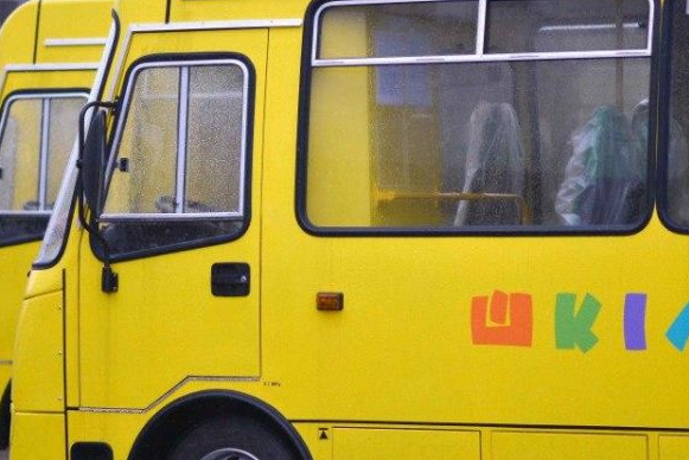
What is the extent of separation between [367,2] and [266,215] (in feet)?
3.31

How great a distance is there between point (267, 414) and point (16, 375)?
1266 millimetres

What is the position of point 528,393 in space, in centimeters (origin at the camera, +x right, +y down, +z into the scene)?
(74, 66, 860)

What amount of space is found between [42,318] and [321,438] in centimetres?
145

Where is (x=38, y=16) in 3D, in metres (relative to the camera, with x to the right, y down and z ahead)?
(-1.95, -1.37, 13.52)

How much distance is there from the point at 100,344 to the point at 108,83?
1.17m

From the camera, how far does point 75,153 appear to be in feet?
32.5

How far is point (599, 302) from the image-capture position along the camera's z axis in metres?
8.48

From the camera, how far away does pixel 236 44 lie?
9.31 m

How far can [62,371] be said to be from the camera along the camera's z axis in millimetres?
9467

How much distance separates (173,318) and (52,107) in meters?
4.16

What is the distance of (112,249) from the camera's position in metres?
9.41

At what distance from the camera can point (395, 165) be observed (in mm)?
8917

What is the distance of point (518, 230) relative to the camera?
28.4 ft

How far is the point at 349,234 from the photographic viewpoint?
896 cm

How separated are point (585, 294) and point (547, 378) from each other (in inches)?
14.8

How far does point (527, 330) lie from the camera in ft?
28.2

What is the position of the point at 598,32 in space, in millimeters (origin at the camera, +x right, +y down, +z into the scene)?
(1028, -800, 8580)
